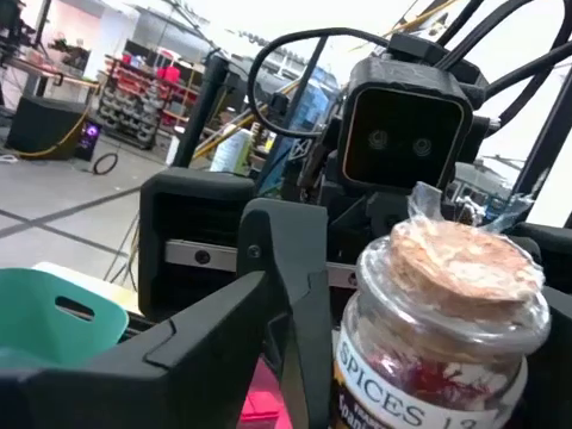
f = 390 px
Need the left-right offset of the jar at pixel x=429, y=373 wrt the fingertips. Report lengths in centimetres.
0.5 right

